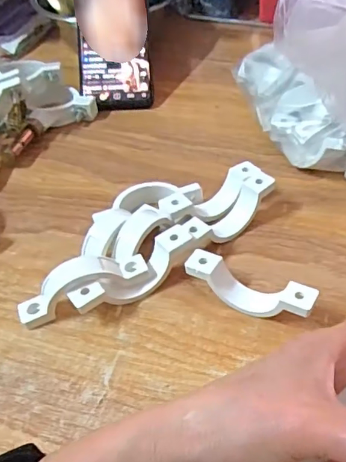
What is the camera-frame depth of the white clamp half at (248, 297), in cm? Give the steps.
Opposite edges: (184, 264), (312, 310)
Physical size parallel to the image plane ~ 9.1 cm
Apparent size = sqrt((312 - 184)**2 + (310 - 264)**2) = 136 px
Focal length ~ 480 px
Distance = focal length * physical size / apparent size = 480 * 9.1 / 136 = 32.1 cm
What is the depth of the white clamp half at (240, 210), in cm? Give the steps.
Opposite edges: (273, 177), (211, 240)
Physical size parallel to the image plane ~ 6.8 cm
Apparent size = sqrt((273 - 211)**2 + (240 - 177)**2) = 88 px
Distance = focal length * physical size / apparent size = 480 * 6.8 / 88 = 37.1 cm
